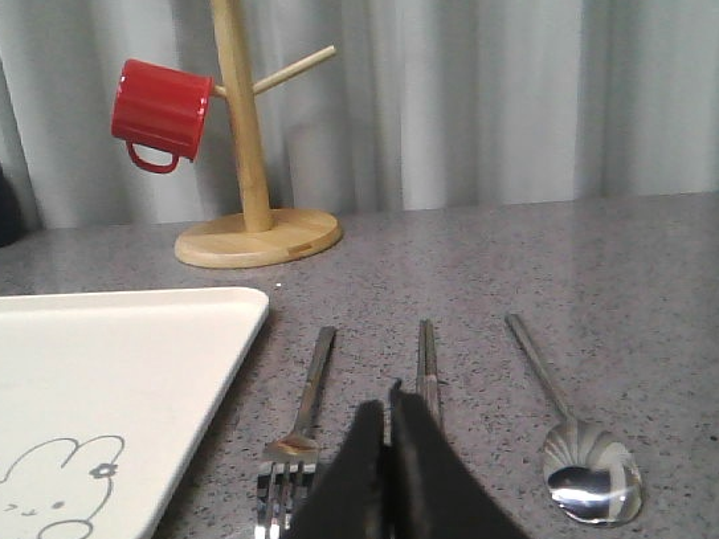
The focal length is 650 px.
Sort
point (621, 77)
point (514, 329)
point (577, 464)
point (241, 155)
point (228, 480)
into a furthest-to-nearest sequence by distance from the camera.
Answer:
point (621, 77) > point (241, 155) > point (514, 329) > point (228, 480) > point (577, 464)

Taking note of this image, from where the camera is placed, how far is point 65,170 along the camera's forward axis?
0.691 meters

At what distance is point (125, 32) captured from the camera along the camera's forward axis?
2.101ft

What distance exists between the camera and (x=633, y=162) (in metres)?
0.653

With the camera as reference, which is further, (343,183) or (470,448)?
(343,183)

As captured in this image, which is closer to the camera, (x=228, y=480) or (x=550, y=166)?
(x=228, y=480)

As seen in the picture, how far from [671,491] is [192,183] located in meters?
0.557

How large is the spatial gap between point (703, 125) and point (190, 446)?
57.2 centimetres

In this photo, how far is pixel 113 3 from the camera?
632 mm

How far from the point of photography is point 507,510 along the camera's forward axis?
249 millimetres

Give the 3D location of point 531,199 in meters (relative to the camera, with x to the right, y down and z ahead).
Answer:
(0.178, -0.072, 0.668)

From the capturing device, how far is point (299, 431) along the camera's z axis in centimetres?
30.6

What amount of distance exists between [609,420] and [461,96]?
41.5 cm

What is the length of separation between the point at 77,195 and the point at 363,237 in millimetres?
324

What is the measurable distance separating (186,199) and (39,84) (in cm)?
17.6

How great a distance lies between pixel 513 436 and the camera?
29.2 cm

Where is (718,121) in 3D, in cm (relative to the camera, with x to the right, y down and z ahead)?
(34.4, -14.2, 62.0)

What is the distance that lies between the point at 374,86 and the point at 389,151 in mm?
65

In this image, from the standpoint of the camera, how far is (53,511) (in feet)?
0.880

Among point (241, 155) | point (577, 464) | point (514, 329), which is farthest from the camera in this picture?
point (241, 155)

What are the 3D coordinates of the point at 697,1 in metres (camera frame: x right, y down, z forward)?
(0.307, -0.243, 0.588)

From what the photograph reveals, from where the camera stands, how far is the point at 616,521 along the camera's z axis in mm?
238
